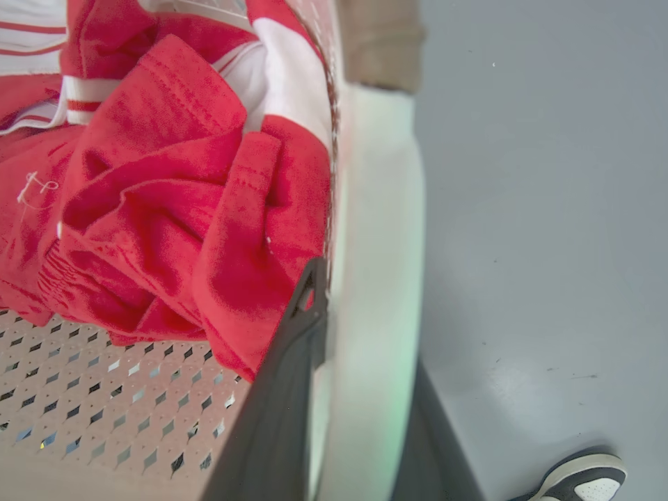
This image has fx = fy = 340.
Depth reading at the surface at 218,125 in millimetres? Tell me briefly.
Looks like 145mm.
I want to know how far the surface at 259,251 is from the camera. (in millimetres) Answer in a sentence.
It's about 130mm away.
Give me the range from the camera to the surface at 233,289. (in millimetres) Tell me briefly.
119mm.
